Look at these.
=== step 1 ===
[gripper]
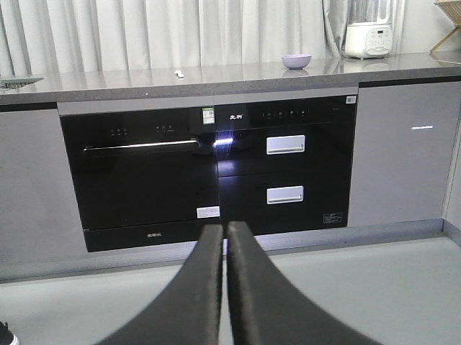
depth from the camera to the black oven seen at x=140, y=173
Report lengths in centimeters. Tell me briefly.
Roughly 145 cm from the viewpoint.
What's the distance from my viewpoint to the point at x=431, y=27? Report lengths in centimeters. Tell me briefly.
About 200 cm from the camera.
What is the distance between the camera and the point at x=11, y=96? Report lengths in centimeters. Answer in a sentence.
It's about 128 cm away.
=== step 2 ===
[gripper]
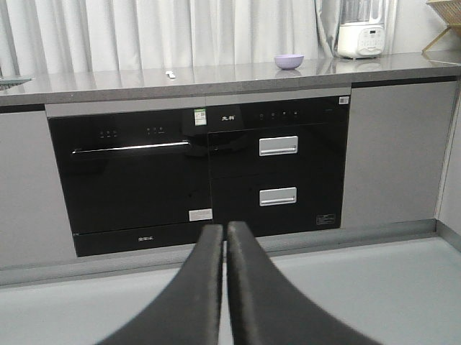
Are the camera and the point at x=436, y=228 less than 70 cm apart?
No
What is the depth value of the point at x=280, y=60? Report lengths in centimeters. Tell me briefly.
155 cm.
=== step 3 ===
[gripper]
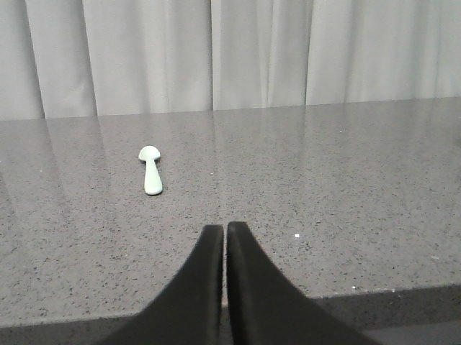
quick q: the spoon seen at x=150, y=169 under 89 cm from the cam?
Yes
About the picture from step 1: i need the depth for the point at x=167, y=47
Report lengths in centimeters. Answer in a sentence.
The depth is 191 cm.
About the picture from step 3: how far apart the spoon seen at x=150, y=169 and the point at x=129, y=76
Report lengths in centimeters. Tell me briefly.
About 41 cm, straight-line.
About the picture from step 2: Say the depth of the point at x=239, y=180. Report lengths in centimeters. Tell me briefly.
Around 151 cm.
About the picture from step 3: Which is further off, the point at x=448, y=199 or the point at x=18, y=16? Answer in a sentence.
That would be the point at x=18, y=16.
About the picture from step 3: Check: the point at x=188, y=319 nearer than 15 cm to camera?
Yes
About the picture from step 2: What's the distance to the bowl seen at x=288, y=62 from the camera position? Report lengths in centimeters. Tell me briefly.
Roughly 154 cm from the viewpoint.
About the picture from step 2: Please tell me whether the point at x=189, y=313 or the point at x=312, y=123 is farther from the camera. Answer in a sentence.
My answer is the point at x=312, y=123.
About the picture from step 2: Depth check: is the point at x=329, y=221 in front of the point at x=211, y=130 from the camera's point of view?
No
